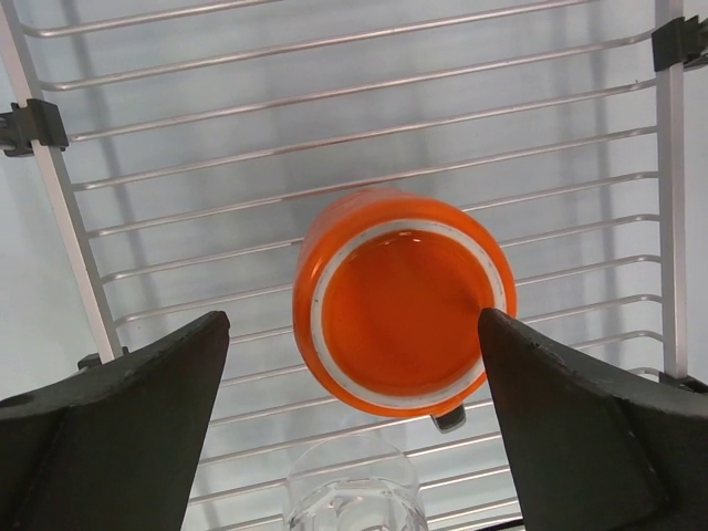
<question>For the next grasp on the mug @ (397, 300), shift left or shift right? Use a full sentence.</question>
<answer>For alignment with the mug @ (397, 300), the direction of travel is right.</answer>
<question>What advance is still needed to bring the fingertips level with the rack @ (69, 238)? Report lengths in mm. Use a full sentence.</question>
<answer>The fingertips would draw even with the rack @ (69, 238) after a forward move of 56 mm.</answer>
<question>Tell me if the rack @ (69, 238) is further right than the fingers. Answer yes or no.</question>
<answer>No.</answer>
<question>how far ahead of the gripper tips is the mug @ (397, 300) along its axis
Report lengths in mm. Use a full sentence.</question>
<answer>The fingertips would draw even with the mug @ (397, 300) after a forward move of 9 mm.</answer>
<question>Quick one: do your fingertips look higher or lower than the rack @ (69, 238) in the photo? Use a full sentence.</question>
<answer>The fingertips are lower in the photo.</answer>
